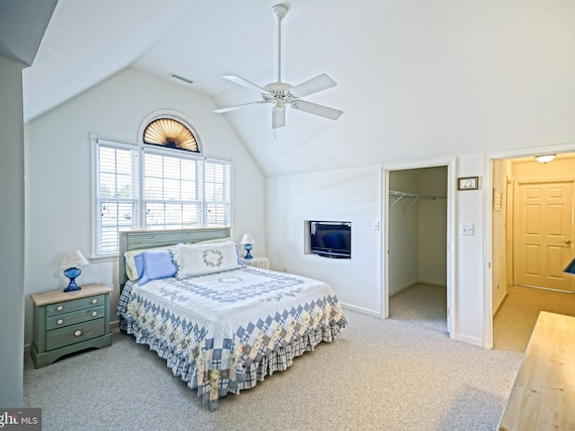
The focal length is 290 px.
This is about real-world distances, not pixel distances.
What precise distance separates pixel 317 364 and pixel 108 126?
12.1ft

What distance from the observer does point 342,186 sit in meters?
4.56

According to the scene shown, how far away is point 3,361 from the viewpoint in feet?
3.47

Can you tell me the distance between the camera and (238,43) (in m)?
3.01

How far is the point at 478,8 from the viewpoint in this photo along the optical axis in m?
2.20

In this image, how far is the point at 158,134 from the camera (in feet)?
13.7

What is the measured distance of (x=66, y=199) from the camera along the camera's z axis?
3392mm

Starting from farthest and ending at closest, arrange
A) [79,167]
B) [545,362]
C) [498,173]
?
[498,173], [79,167], [545,362]

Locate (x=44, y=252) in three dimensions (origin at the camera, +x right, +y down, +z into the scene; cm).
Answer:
(-262, 41, 324)

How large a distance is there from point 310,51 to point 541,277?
19.5 feet

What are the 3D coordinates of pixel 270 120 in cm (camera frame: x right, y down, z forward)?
(-25, -140, 434)

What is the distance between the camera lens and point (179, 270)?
3.57 metres

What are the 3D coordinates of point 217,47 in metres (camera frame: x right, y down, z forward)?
(-0.74, -1.79, 3.15)

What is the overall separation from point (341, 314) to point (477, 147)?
95.7 inches

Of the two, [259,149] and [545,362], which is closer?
[545,362]

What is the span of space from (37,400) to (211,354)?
142 centimetres

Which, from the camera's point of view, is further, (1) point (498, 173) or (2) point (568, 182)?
(2) point (568, 182)

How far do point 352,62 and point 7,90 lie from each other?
2.79m

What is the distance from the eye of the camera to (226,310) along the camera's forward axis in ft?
8.06

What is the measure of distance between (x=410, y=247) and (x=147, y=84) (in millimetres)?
5405

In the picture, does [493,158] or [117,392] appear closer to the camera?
[117,392]

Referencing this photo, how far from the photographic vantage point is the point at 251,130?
4807 millimetres

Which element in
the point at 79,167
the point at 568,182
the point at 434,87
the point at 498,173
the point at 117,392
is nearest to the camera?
the point at 117,392
